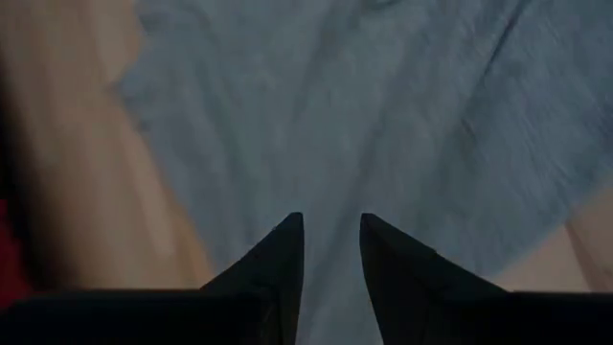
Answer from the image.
The grey cloth seen at (x=414, y=110) — left of the gripper or not? (yes/no) Answer: no
Determine the vertical component, in the gripper camera image, of the grey cloth seen at (x=414, y=110)'s offset from the gripper's pointing line. Answer: 30 mm up
How far back from the lens is the grey cloth seen at (x=414, y=110)? Answer: 173 mm
